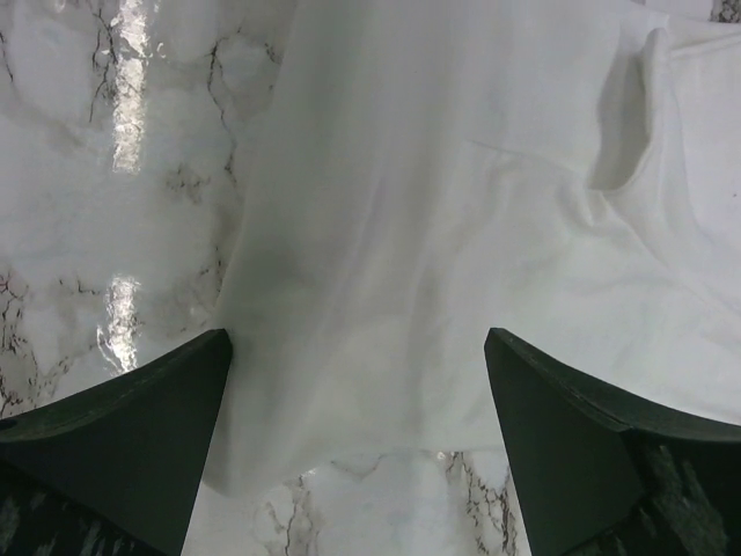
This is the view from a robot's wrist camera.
Moving straight along its axis, the tool tip reaches the level of the white cloth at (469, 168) after 0.08 meters.
To grasp the white cloth, the jaws have to slide right.
